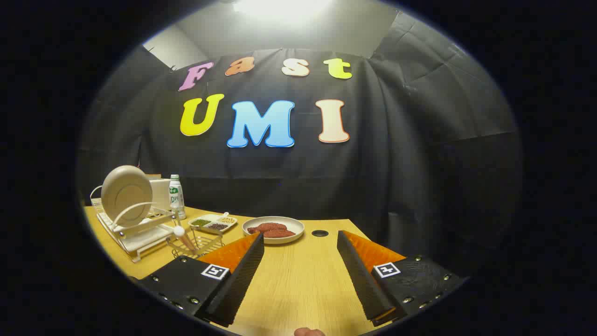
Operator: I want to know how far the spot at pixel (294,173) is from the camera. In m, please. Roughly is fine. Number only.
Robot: 0.75
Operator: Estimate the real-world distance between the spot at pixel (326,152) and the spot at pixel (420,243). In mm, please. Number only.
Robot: 702
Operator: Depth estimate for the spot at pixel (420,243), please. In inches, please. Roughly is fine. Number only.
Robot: 18
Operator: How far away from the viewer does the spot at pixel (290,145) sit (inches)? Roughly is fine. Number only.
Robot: 30
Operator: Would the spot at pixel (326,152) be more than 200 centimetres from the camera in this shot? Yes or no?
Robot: no
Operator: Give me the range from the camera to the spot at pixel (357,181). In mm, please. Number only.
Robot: 766
